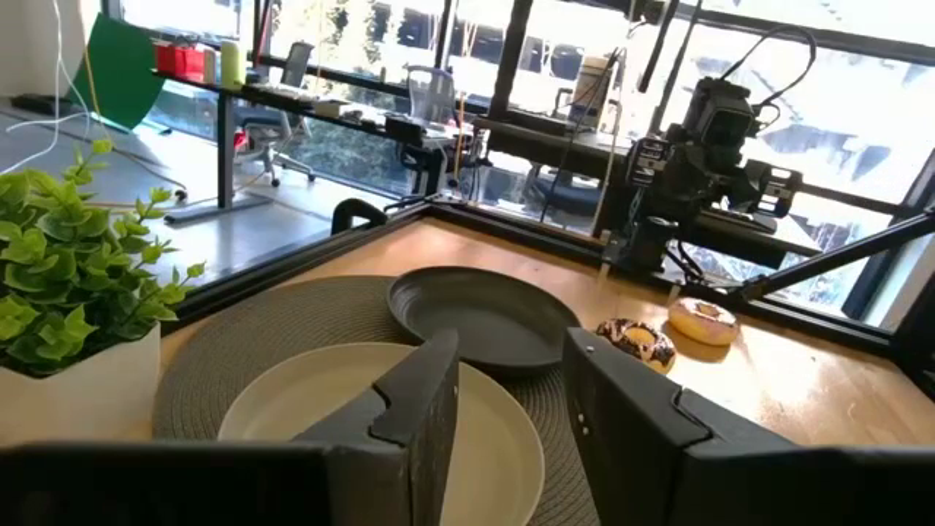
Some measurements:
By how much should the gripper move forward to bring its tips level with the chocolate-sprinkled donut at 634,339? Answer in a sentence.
Along the tool axis, the chocolate-sprinkled donut at 634,339 sits beyond the tool tip by 33.8 centimeters.

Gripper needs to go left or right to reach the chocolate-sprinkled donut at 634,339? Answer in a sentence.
Relative to the gripper, the chocolate-sprinkled donut at 634,339 is on the right.

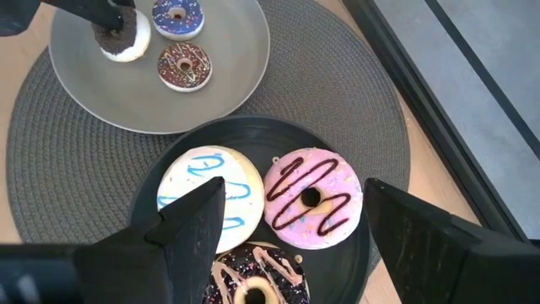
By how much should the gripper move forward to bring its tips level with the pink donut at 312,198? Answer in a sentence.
Along the tool axis, the pink donut at 312,198 sits beyond the tool tip by 10.4 centimeters.

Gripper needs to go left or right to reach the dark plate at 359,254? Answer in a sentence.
Relative to the gripper, the dark plate at 359,254 is on the right.

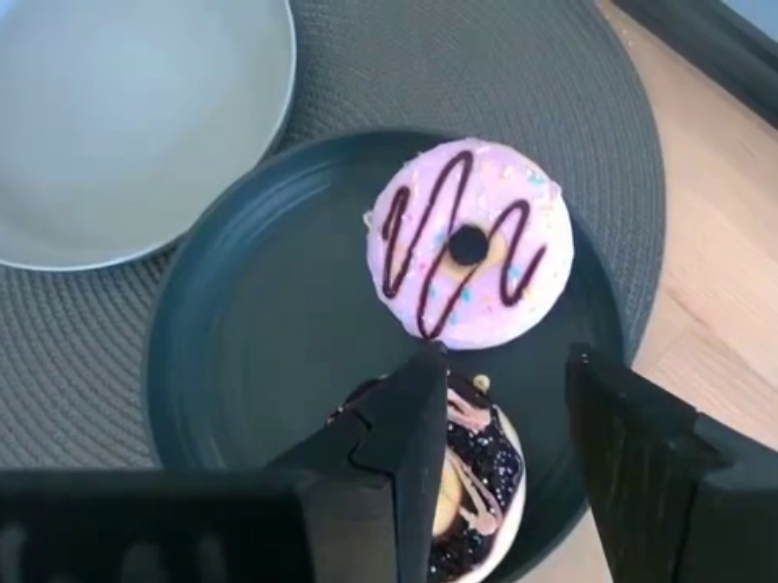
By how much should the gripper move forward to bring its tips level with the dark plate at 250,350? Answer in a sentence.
Along the tool axis, the dark plate at 250,350 sits beyond the tool tip by 11.2 centimeters.

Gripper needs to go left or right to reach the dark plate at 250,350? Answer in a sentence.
Relative to the gripper, the dark plate at 250,350 is on the left.

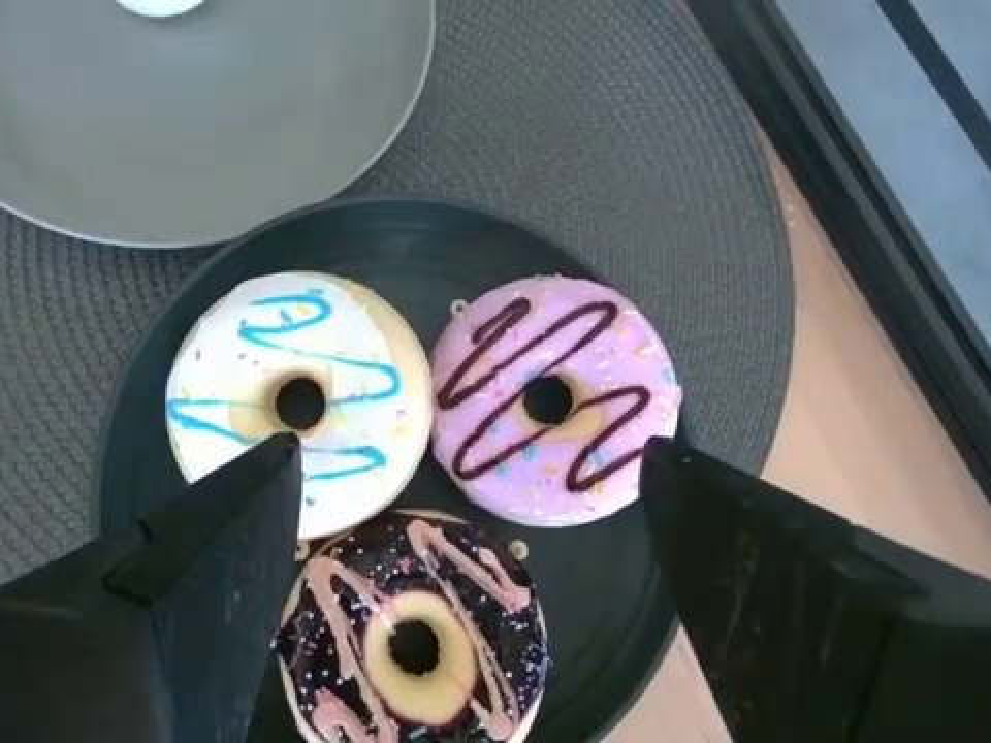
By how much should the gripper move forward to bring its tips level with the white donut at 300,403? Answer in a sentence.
Along the tool axis, the white donut at 300,403 sits beyond the tool tip by 9.5 centimeters.

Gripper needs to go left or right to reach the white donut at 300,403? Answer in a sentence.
Relative to the gripper, the white donut at 300,403 is on the left.

